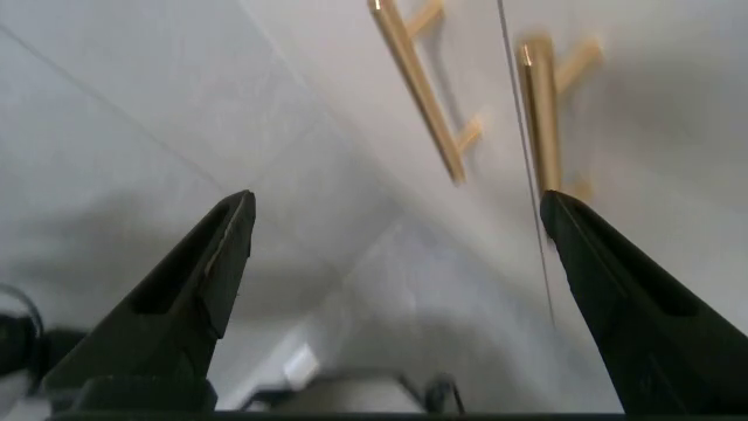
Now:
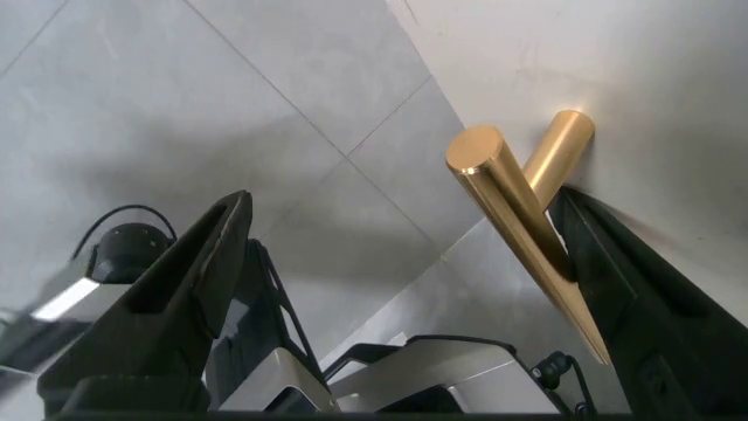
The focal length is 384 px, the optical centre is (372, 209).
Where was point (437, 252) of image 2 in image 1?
[337, 278]
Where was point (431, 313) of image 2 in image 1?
[336, 338]
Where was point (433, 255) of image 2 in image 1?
[333, 282]
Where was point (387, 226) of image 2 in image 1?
[284, 262]
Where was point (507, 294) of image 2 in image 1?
[403, 311]
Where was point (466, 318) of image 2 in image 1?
[370, 338]
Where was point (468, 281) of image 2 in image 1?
[368, 302]
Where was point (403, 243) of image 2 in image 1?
[303, 276]
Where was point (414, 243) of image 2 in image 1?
[313, 274]
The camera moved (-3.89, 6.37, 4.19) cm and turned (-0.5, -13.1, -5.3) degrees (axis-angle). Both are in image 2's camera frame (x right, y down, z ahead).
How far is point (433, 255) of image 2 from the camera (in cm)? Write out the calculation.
Same point in image 1: (333, 282)
Lens distortion: small
Without the rotation = (333, 282) rotated by (0.5, 13.1, 5.3) degrees = (415, 279)
Shift in y = 279 - 255 = 24 px
Pixels from centre = 279 - 209 = 70 px
Depth = (focal length · move down - pixels from centre · move ahead) / shift = (384 · 6.37 - 70 · 4.19) / 24 = (2446.08 - 293.3) / 24 = 2152.78 / 24 = 89.7 cm
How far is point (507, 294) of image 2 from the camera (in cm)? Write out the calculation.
Same point in image 1: (403, 311)
Lens distortion: small
Without the rotation = (403, 311) rotated by (0.5, 13.1, 5.3) degrees = (484, 318)
Shift in y = 318 - 294 = 24 px
Pixels from centre = 318 - 209 = 109 px
Depth = (focal length · move down - pixels from centre · move ahead) / shift = (384 · 6.37 - 109 · 4.19) / 24 = (2446.08 - 456.71) / 24 = 1989.37 / 24 = 82.9 cm
